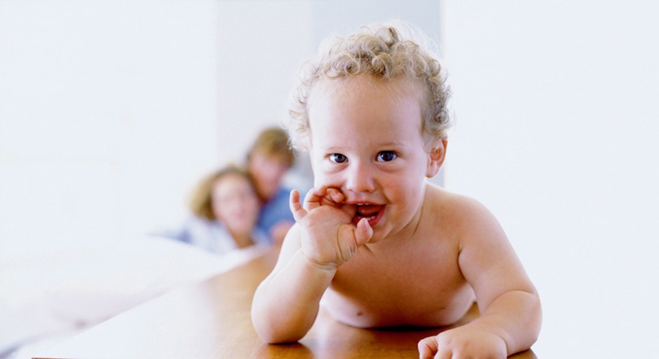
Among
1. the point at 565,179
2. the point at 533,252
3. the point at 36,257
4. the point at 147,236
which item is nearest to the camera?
the point at 565,179

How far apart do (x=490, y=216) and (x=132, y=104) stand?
306 centimetres

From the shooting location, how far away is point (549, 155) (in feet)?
4.23

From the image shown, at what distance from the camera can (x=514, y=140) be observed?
60.1 inches

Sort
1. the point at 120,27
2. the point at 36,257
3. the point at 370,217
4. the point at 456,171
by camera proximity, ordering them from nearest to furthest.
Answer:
the point at 370,217 < the point at 36,257 < the point at 456,171 < the point at 120,27

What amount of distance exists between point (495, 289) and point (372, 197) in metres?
0.20

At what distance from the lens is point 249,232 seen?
310cm

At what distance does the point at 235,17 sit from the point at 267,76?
0.42m

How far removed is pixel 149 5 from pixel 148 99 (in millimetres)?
549

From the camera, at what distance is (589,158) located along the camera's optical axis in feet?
3.59

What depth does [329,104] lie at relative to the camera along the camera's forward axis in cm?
72

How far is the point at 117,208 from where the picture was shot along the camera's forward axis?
3.39 metres

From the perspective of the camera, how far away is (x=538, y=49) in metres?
1.37

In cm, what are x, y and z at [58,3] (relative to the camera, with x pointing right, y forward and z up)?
(-136, 303, 88)

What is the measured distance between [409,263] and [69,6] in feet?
9.57

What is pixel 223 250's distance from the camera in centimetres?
310

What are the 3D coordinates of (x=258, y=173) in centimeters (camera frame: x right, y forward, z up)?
(-37, 312, 3)

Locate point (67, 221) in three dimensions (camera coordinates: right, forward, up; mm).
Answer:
(-1273, 2943, -203)

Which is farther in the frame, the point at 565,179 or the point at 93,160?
the point at 93,160

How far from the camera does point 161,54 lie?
3.58 metres

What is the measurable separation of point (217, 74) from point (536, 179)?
2630 mm

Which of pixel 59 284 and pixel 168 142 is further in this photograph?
pixel 168 142

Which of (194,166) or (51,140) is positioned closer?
(51,140)
